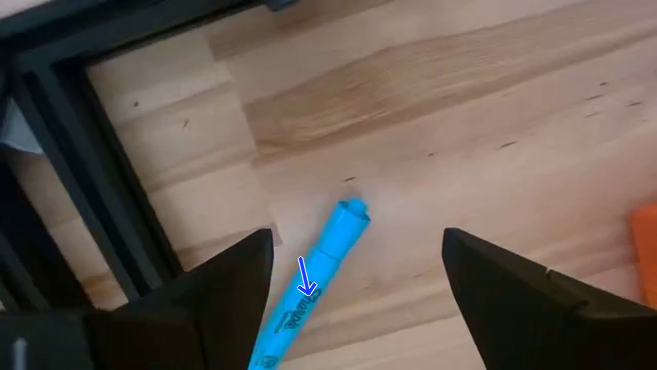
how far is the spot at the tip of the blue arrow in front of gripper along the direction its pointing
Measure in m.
0.033 meters.
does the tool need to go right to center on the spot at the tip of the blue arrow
No.
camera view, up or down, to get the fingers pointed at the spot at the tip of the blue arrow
It has to go down to point at the spot at the tip of the blue arrow.
